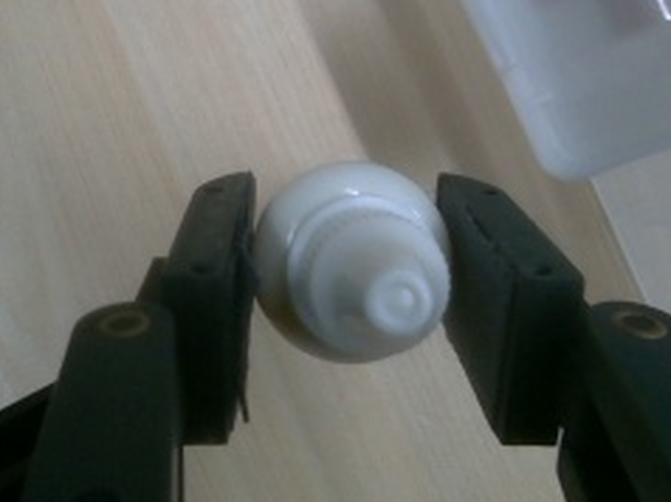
Question: The small white bottle at (351, 243) less wide than 4 cm? Answer yes or no.
Answer: yes

